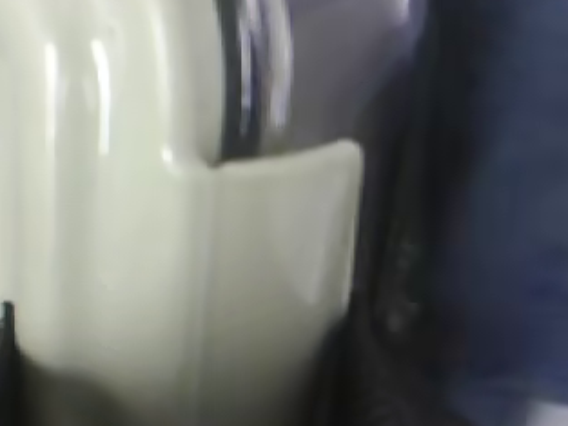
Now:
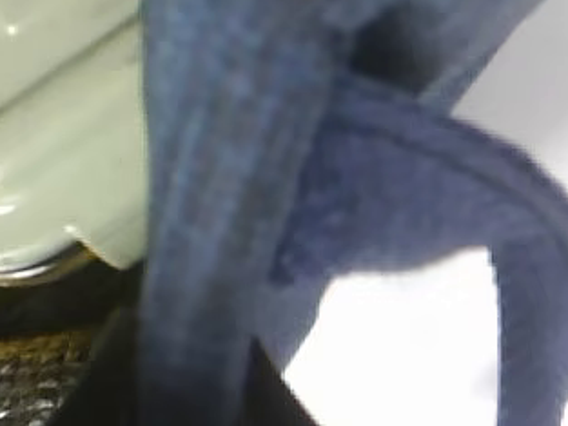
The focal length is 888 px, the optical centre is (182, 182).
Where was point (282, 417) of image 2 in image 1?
on the gripper
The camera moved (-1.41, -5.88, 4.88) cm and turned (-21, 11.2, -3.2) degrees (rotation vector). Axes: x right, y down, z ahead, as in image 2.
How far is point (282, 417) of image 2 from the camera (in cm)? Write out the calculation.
In image 1: it moves with the camera, so can't triangulate
Depth ≈ 8.9 cm
